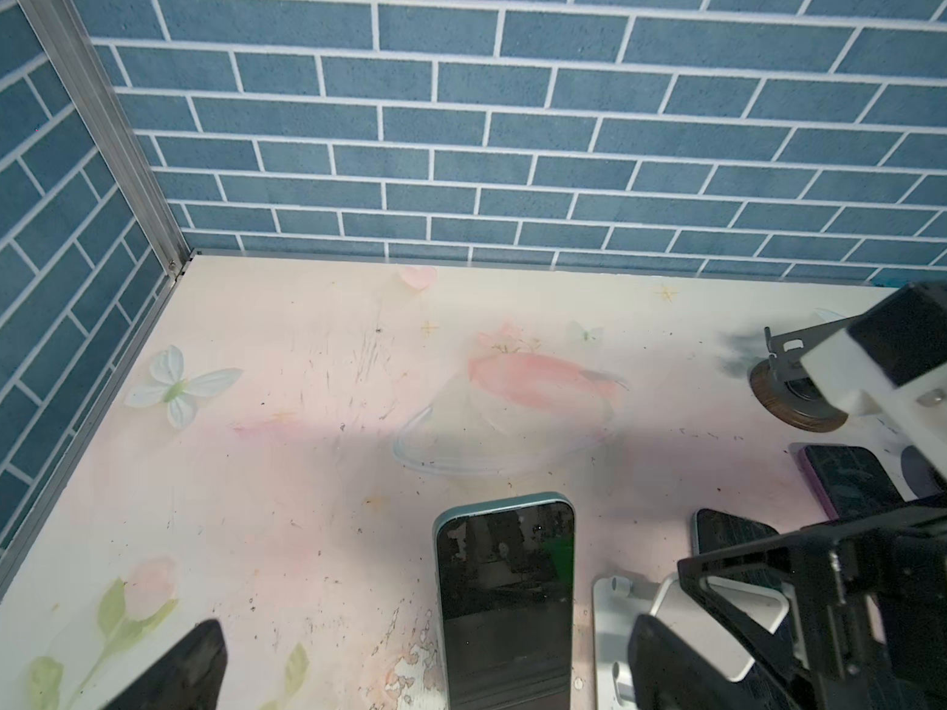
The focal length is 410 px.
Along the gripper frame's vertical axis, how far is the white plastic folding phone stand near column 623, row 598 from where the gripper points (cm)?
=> down 19.4
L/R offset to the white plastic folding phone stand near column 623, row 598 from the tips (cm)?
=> right 16.4
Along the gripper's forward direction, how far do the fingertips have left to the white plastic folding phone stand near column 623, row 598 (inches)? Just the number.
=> 6.5
